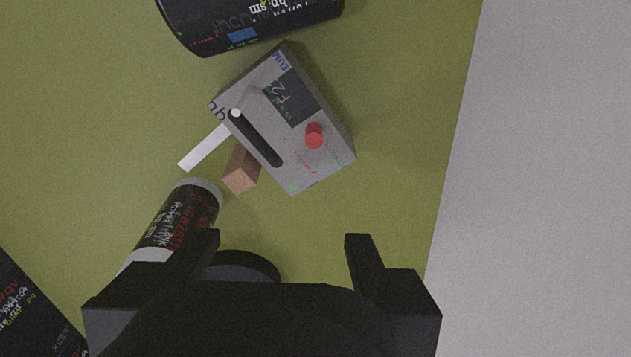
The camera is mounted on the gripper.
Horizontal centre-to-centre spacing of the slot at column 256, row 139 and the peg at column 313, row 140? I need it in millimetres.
50 mm
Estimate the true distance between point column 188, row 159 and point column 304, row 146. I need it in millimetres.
134 mm
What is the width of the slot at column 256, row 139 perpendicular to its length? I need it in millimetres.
12 mm
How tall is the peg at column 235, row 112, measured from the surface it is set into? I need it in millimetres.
52 mm
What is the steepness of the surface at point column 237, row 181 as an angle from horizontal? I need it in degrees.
0°
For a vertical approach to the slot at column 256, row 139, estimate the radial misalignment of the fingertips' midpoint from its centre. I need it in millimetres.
32 mm
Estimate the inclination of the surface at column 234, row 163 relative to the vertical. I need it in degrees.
0°
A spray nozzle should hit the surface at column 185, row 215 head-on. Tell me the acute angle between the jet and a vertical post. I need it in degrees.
90°
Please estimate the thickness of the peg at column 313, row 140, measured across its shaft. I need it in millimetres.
15 mm
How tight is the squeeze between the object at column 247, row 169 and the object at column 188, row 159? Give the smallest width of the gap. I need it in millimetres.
12 mm
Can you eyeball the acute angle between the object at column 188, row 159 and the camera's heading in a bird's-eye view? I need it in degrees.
51°
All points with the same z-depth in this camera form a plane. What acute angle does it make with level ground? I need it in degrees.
34°
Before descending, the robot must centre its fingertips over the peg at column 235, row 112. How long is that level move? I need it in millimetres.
55 mm
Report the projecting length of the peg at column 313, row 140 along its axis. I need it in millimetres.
21 mm
